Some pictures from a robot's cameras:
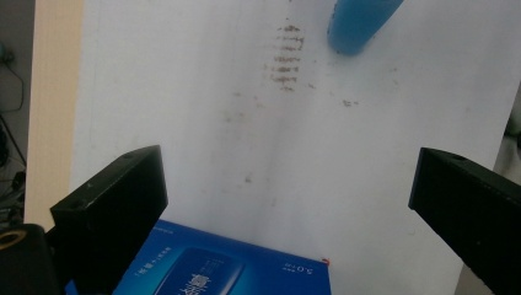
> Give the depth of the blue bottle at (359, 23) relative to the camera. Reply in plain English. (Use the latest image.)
The blue bottle at (359, 23) is at a depth of 217 mm.
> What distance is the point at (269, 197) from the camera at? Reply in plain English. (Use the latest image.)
The point at (269, 197) has a depth from the camera of 321 mm.
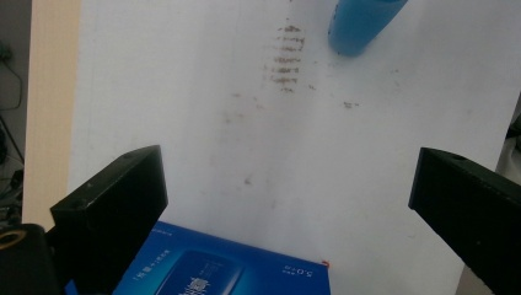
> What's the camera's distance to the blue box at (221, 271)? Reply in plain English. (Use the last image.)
From the lens, the blue box at (221, 271) is about 271 mm away.
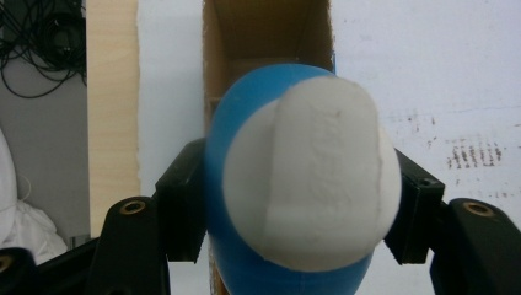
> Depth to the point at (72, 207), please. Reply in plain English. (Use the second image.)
The point at (72, 207) is at a depth of 60 mm.
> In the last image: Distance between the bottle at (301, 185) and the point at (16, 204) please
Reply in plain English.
A string stretched from the bottle at (301, 185) to the point at (16, 204) would measure 1383 mm.
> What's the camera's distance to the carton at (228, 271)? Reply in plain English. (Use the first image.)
The photo places the carton at (228, 271) at a depth of 270 mm.
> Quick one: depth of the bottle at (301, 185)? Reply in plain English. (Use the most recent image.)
In camera coordinates, the bottle at (301, 185) has a depth of 60 mm.
